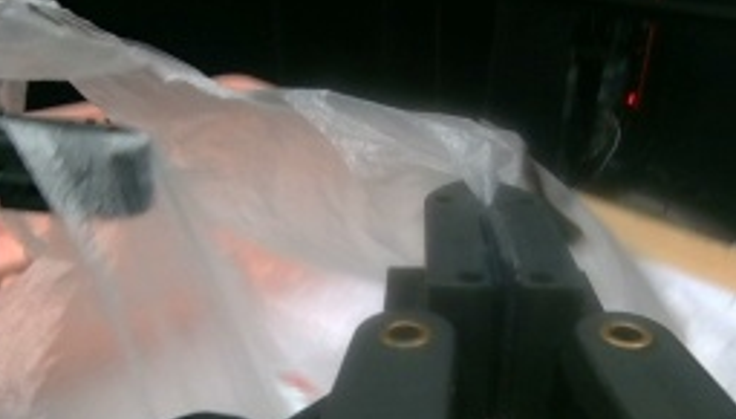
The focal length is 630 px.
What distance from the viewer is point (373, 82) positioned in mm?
1484

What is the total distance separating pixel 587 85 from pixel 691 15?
950mm

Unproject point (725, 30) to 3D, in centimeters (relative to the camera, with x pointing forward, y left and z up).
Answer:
(94.1, -56.6, 28.4)

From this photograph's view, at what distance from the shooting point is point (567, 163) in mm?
1894

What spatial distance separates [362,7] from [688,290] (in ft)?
3.824

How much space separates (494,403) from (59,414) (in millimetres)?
302

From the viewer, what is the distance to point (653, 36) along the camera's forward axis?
6.082ft

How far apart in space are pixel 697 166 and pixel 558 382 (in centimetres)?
196.9

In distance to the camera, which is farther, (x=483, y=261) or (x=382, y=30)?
(x=382, y=30)

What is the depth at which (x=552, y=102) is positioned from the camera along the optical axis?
1747mm

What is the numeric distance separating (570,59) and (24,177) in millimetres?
1741

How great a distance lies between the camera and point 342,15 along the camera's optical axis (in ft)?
4.579

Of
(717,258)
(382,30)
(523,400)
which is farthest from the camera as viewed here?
(382,30)

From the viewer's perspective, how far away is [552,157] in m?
1.831

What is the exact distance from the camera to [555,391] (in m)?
0.075

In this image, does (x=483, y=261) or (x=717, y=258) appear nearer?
(x=483, y=261)

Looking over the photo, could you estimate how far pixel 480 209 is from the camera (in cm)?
10.4

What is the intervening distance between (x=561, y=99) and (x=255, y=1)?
928mm

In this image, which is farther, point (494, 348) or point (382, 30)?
point (382, 30)

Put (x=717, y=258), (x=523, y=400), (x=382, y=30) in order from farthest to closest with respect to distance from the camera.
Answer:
1. (x=382, y=30)
2. (x=717, y=258)
3. (x=523, y=400)

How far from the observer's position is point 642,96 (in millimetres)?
1918

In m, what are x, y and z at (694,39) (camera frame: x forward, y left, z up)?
(1.736, -0.947, 0.495)

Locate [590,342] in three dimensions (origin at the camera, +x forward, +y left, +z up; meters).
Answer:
(0.066, -0.024, -0.015)
